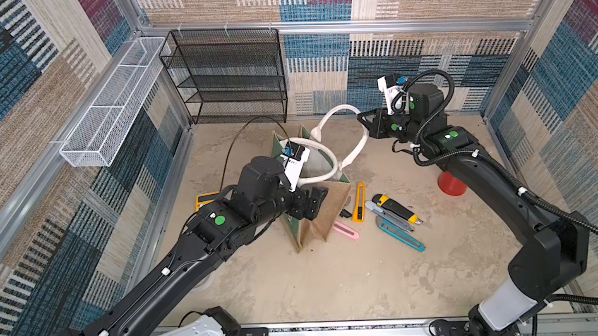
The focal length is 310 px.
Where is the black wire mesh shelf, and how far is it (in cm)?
(219, 75), 111.4 cm
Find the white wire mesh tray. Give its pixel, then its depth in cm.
(146, 56), 93.7 cm
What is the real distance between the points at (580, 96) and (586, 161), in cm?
16.9
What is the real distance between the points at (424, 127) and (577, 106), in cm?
52.2
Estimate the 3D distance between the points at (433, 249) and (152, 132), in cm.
95.6
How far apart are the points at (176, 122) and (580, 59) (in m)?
1.304
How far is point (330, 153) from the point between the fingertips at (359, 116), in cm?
12.0
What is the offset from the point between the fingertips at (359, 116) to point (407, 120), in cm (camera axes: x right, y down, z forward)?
9.2, 2.0, -11.8
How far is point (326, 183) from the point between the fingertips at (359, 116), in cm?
18.9
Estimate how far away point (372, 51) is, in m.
1.063
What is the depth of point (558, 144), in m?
0.902
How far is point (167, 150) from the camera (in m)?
1.134
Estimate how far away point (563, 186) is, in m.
0.887
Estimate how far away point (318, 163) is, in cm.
86.5
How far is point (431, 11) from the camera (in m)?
0.947
